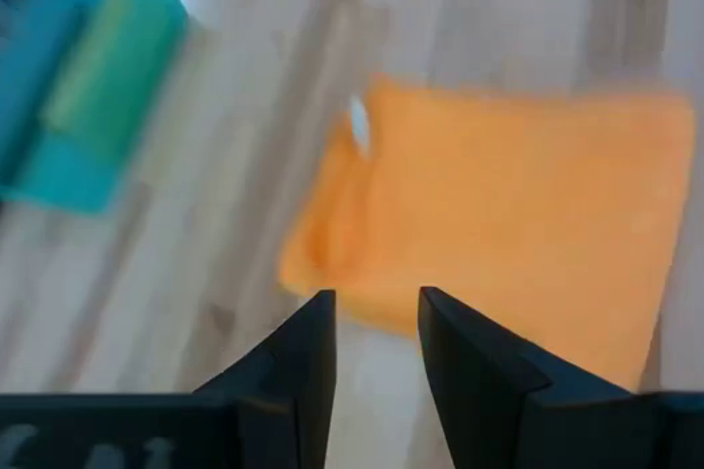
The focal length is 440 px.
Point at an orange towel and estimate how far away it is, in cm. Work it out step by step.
Location: (507, 203)
Edges: (324, 160), (674, 247)
Size in the image = sqrt((674 - 324)^2 + (247 - 160)^2) = 361 px
Real size: about 20.6 cm
Distance = focal length * real size / size in the image = 440 * 20.6 / 361 = 25.1 cm
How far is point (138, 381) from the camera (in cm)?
30.7
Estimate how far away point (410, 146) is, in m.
0.28
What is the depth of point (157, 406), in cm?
3.5
